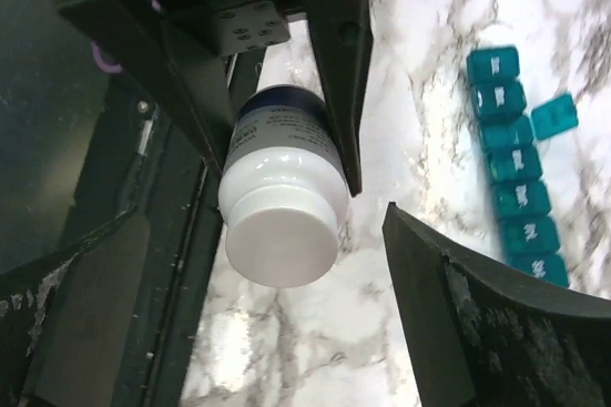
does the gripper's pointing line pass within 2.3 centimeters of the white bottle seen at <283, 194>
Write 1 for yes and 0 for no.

1

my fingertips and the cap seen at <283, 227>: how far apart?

The distance separating the cap seen at <283, 227> from the fingertips is 8 millimeters.

